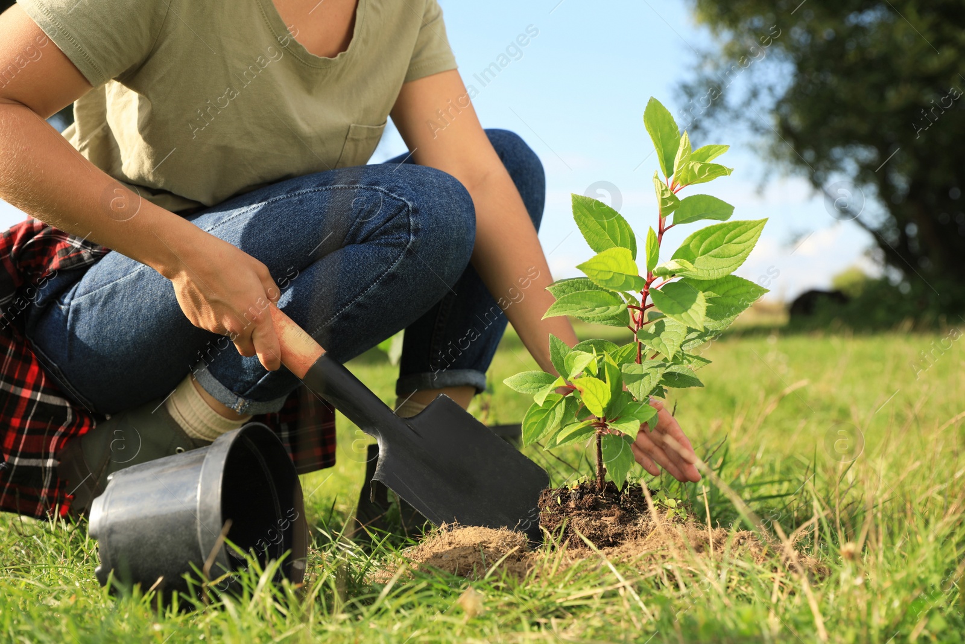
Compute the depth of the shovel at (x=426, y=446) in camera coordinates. About 0.929 metres.
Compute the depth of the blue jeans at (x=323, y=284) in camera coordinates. About 0.955 metres.
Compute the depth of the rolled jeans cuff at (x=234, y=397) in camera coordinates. About 0.974 metres.
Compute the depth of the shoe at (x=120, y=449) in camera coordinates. About 1.003 metres.
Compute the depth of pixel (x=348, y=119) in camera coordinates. About 1.058 metres.
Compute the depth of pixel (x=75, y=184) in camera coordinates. About 0.825 metres.
